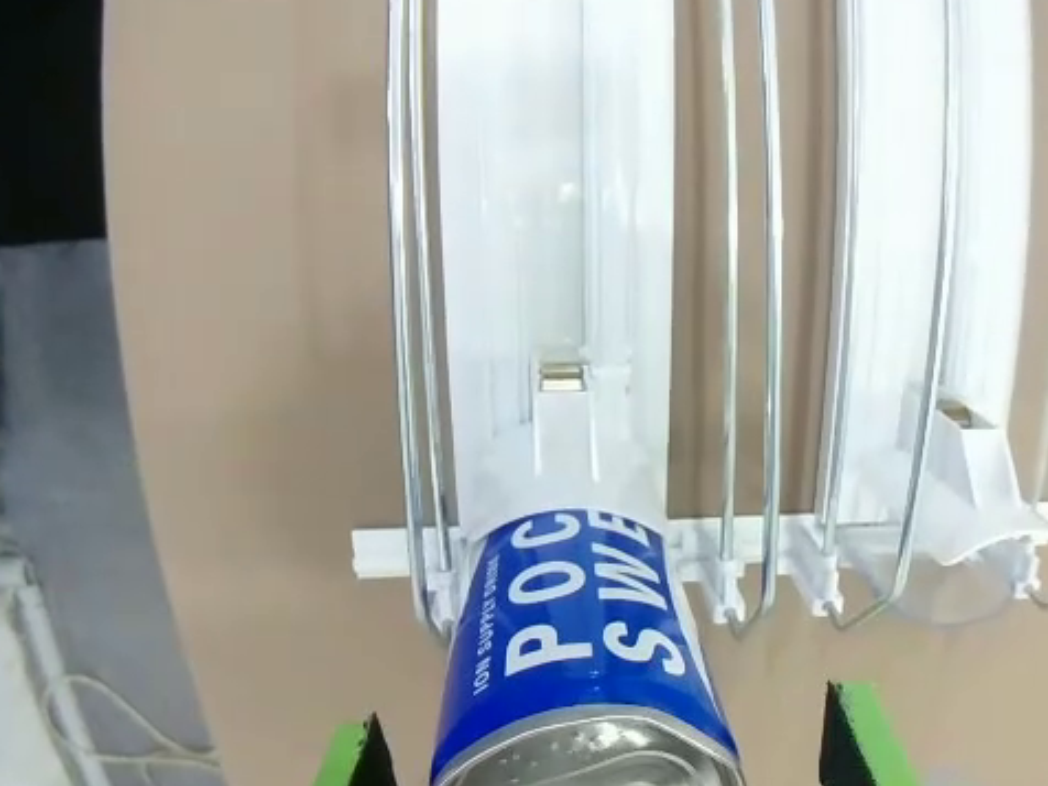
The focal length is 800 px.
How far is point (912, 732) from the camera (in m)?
0.30
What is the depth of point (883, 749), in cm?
11.9
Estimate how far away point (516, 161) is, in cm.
20.6
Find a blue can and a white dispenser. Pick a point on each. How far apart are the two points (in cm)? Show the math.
Blue can: pixel (573, 703), depth ≈ 11.4 cm
White dispenser: pixel (531, 263), depth ≈ 21.5 cm
Gap across the image ≈ 9.3 cm
Depth gap = 21.5 - 11.4 = 10.1 cm
Straight-line distance = sqrt(gap across the image^2 + depth gap^2) = sqrt(9.3^2 + 10.1^2) = 13.7 cm
